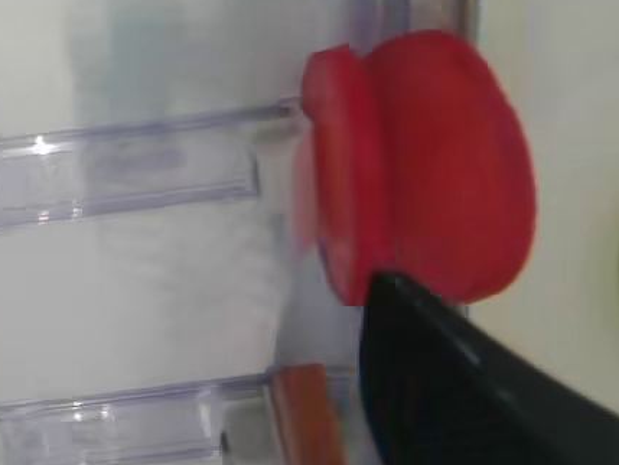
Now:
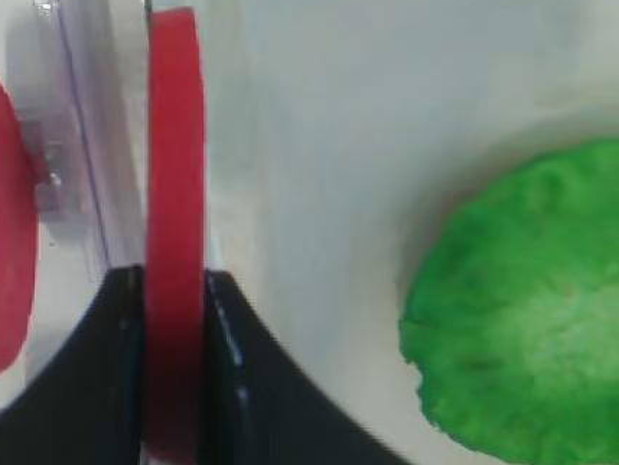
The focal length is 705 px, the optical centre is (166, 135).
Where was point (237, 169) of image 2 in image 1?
hidden
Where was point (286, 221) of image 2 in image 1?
hidden
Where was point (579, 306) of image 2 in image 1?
out of view
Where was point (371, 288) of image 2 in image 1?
[594, 254]
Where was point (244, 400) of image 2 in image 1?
on the gripper
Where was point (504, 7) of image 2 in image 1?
out of view
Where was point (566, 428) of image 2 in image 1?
out of view
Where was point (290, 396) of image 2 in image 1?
on the gripper
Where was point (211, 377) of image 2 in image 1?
on the gripper
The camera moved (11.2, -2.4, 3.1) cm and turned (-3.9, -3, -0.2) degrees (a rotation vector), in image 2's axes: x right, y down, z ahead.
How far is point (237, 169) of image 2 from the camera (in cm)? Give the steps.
In image 1: hidden, so can't triangulate
Depth ≈ 22.7 cm
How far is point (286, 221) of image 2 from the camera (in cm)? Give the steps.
In image 1: hidden, so can't triangulate
Depth ≈ 23.3 cm
